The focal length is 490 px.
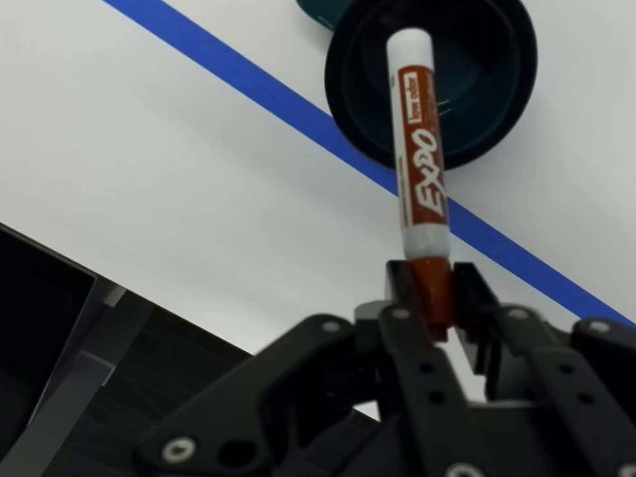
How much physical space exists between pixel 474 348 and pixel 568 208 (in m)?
0.27

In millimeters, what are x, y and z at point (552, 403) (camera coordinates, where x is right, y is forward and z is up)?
(42, 86, -30)

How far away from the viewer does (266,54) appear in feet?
1.09

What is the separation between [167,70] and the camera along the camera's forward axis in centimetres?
35.0

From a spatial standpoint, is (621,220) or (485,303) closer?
(485,303)

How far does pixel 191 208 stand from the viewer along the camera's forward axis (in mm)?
410

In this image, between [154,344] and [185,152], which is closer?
[185,152]

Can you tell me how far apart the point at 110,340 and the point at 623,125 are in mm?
918

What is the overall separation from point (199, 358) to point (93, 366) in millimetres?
733

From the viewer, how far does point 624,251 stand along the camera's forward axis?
37.0 centimetres

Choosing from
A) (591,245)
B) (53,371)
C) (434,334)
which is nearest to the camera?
(434,334)

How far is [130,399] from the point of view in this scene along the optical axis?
1789 mm

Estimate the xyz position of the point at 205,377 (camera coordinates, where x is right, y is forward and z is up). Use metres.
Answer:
(-0.382, 1.671, -0.474)

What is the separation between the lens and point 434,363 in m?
0.10

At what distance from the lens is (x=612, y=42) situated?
29.5 cm

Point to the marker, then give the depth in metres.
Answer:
(422, 146), 0.170 metres

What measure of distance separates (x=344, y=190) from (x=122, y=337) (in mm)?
756

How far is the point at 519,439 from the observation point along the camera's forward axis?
0.09m
